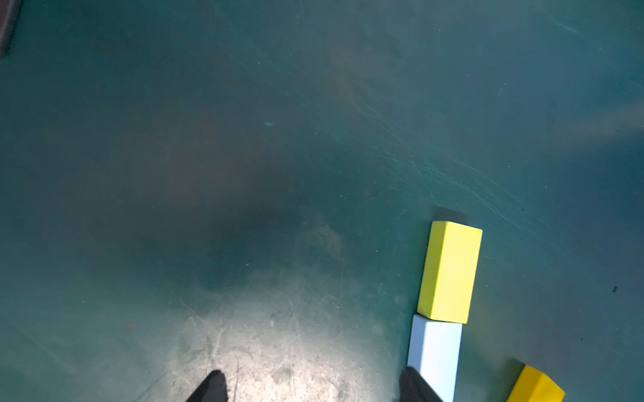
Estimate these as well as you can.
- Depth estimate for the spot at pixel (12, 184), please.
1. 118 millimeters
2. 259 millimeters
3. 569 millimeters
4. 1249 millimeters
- 1. 118 millimeters
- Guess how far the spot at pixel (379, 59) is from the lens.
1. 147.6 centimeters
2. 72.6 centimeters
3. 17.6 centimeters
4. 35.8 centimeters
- 3. 17.6 centimeters
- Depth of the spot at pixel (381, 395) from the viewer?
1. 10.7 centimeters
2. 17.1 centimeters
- 2. 17.1 centimeters
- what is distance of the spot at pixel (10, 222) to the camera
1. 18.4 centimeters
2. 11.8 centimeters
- 2. 11.8 centimeters
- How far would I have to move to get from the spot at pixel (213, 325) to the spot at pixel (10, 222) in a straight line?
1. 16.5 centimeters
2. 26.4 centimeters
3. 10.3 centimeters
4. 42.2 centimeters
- 3. 10.3 centimeters
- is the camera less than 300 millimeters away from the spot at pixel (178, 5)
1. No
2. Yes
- 2. Yes
